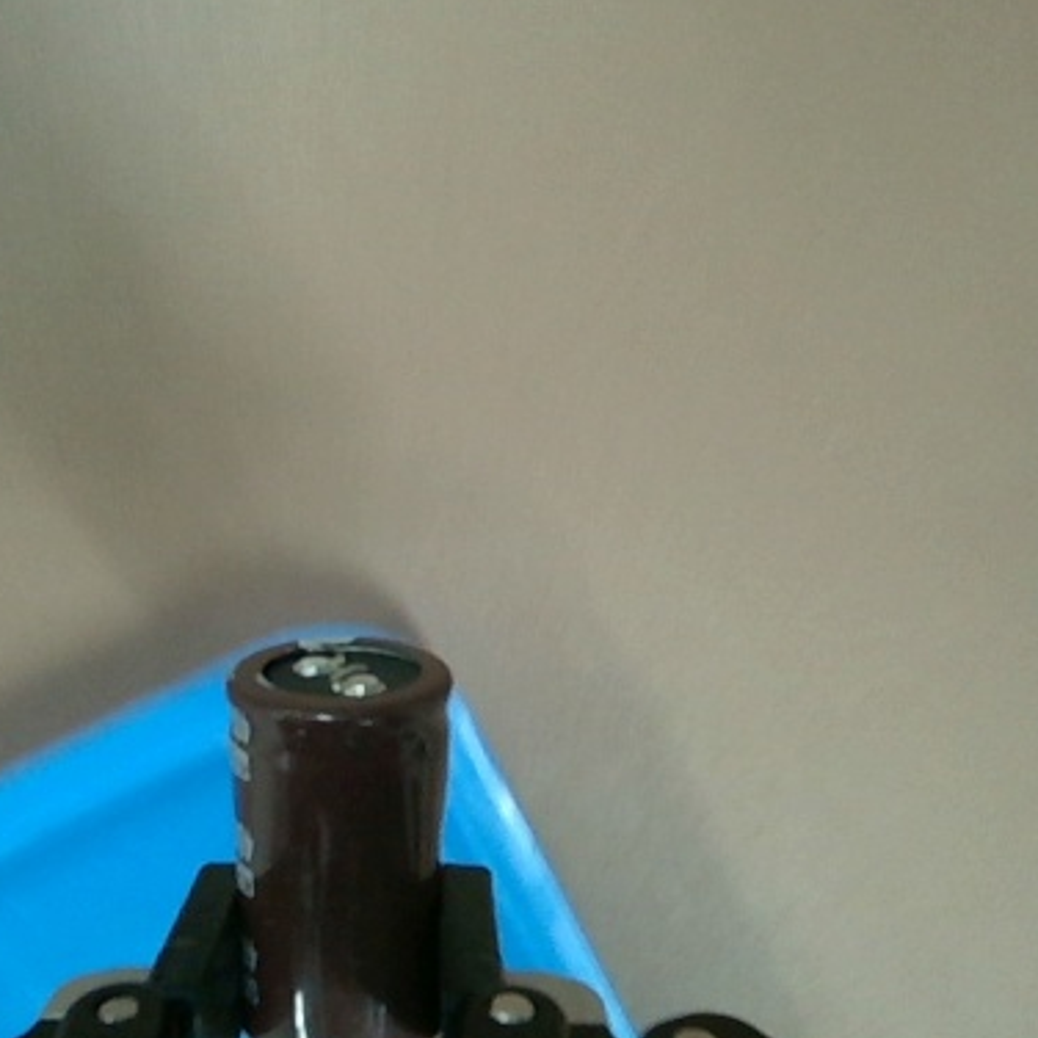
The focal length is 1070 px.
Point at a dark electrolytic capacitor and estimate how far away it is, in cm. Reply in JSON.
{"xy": [340, 721], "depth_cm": 13.0}
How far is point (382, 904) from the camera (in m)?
0.137
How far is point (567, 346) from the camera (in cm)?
26.1
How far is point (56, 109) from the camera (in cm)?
24.7
